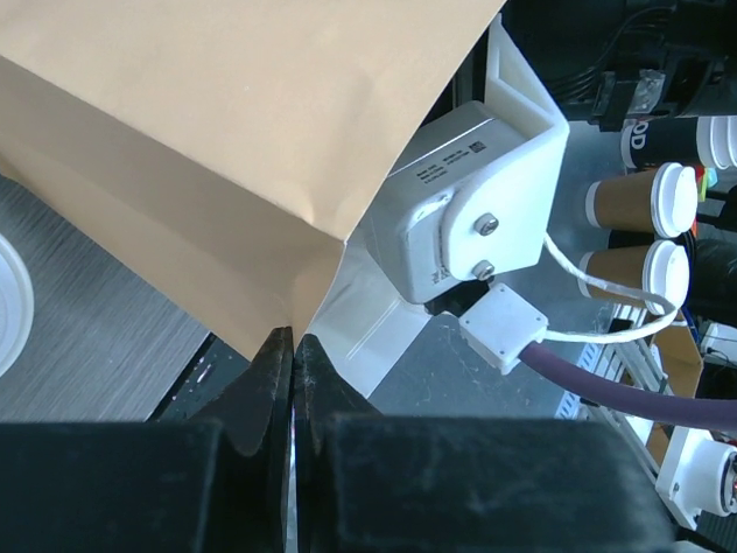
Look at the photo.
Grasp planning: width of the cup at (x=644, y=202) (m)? It's about 0.074 m across.
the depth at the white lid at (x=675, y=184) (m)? Maybe 0.598 m.
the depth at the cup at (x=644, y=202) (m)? Close to 0.604 m.
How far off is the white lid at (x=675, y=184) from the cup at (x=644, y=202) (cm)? Roughly 4.0 cm in a straight line.
